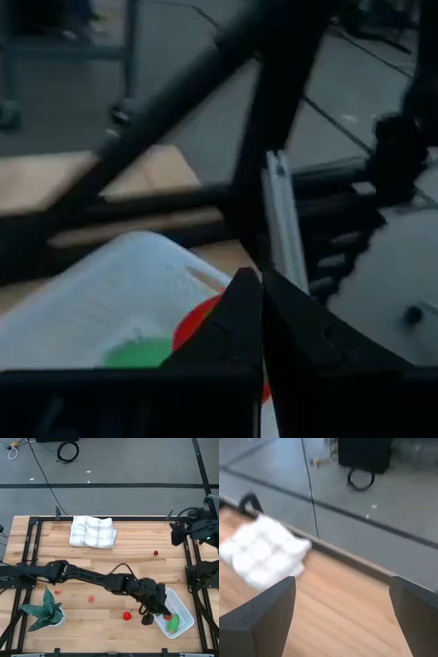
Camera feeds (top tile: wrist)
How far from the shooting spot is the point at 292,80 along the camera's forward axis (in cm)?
30.9

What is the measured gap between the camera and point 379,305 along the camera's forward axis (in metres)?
1.436

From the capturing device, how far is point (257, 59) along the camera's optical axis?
292 millimetres

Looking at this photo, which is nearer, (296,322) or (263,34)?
(296,322)

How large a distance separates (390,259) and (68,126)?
5.312 ft

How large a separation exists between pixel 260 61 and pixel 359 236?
26.9 cm

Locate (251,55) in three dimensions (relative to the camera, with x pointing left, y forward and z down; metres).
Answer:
(-0.023, 0.278, -0.115)

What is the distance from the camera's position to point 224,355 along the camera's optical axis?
6.1 centimetres

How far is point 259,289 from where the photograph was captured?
3.58 inches

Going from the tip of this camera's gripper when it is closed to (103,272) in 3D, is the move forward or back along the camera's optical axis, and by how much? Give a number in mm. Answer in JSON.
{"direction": "forward", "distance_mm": 150}

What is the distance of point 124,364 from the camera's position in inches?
9.73

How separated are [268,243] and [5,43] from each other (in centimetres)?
200.1

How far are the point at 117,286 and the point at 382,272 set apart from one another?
4.918 ft

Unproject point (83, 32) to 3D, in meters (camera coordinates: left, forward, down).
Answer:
(0.788, 2.295, -1.086)

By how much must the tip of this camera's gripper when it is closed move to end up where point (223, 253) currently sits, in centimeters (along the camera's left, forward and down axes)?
(0.7, 28.4, 1.4)

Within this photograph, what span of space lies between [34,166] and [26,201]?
0.199 feet

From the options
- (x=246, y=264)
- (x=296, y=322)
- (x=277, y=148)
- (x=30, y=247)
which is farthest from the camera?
(x=246, y=264)

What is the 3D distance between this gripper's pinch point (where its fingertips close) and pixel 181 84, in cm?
19.4

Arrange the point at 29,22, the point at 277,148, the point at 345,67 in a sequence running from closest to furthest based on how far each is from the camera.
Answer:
the point at 277,148 → the point at 29,22 → the point at 345,67

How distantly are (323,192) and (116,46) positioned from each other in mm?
2061

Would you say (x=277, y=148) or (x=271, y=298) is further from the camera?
(x=277, y=148)

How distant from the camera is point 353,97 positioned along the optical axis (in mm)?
2975

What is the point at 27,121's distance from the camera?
6.277ft

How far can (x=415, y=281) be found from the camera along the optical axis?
5.156 feet

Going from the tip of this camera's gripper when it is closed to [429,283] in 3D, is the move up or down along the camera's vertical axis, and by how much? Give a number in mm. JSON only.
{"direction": "down", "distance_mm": 240}

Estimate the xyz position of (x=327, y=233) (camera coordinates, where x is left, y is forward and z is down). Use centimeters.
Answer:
(-12.5, 45.2, 1.6)

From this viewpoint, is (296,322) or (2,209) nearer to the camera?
(296,322)
